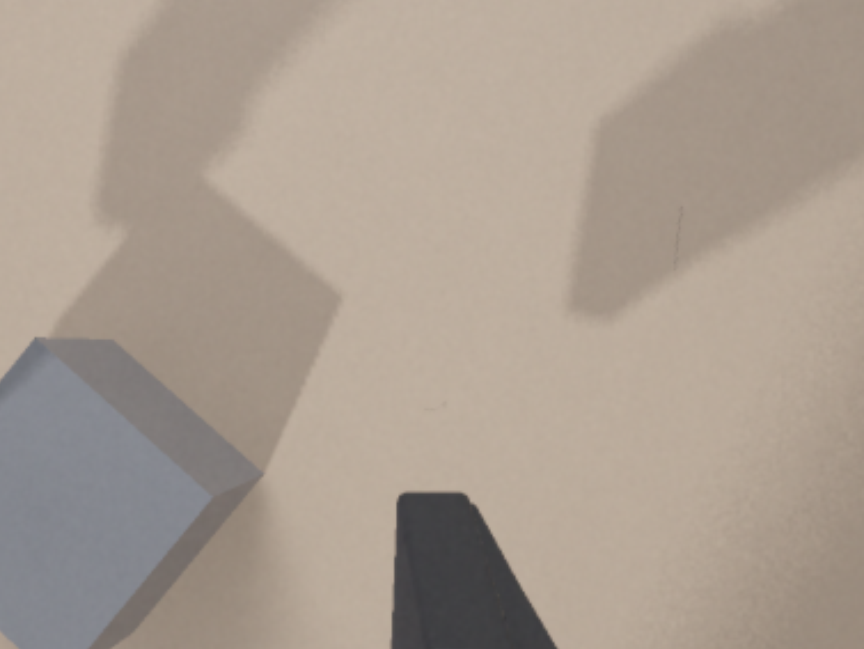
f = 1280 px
- Depth of the cube located at (x=74, y=501) from the viewer? [inches] Format: JSON
- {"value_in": 7.0}
- How far away does point (x=129, y=196) sit from the point where this was shot? [inches] Format: JSON
- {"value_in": 8.5}
- What is the distance that the fingertips are from point (x=789, y=574)? [inches] Format: JSON
- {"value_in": 4.3}
